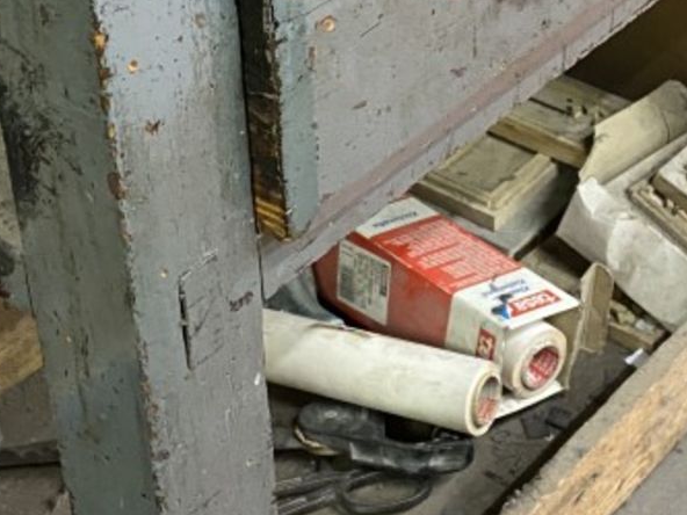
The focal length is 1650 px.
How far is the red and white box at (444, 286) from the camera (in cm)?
166.0
